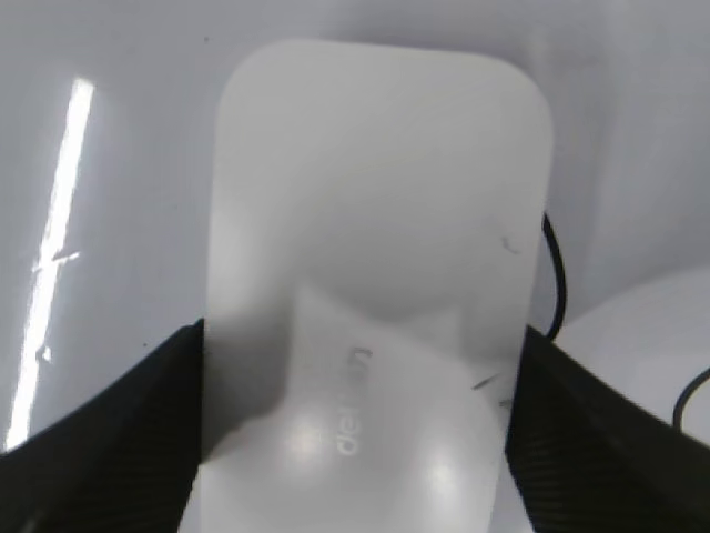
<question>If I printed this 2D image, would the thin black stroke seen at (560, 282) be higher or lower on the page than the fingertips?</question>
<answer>Higher.</answer>
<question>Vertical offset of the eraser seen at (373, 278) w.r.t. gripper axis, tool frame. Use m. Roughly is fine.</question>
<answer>0.03 metres up.</answer>
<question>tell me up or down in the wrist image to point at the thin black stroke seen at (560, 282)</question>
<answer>Up.</answer>
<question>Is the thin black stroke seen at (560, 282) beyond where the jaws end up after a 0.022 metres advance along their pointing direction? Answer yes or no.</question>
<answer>No.</answer>
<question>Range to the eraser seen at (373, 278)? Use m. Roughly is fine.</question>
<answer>0.10 metres.</answer>
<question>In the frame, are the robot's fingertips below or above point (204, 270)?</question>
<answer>Below.</answer>
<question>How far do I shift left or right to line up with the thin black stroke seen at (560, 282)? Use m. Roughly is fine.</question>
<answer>0.05 metres right.</answer>
